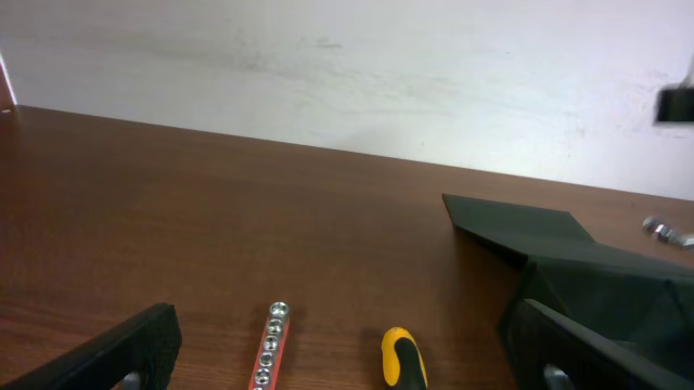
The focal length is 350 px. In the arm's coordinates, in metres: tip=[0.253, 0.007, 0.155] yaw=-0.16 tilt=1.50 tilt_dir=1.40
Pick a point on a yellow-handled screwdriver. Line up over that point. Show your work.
Yellow-handled screwdriver: pixel (403, 363)
Spot straight below the gripper: below the image
Error right in the image: about 0.061 m
Error up in the image: about 0.087 m
Image right, in the arm's axes = (cos(yaw), sin(yaw)) = (cos(-0.16), sin(-0.16)) = (0.987, -0.159)
Image up, in the arm's axes = (-sin(yaw), cos(yaw)) = (0.159, 0.987)
Move = error right * image right + error up * image up = 0.061 * (0.987, -0.159) + 0.087 * (0.159, 0.987) = (0.074, 0.076) m
Goal = tip + move = (0.253, 0.007) + (0.074, 0.076) = (0.327, 0.083) m
Distance to move = sqrt(0.074^2 + 0.076^2) = 0.106 m
Lined up already (within 0.02 m)? 0.106 >= 0.02, so no
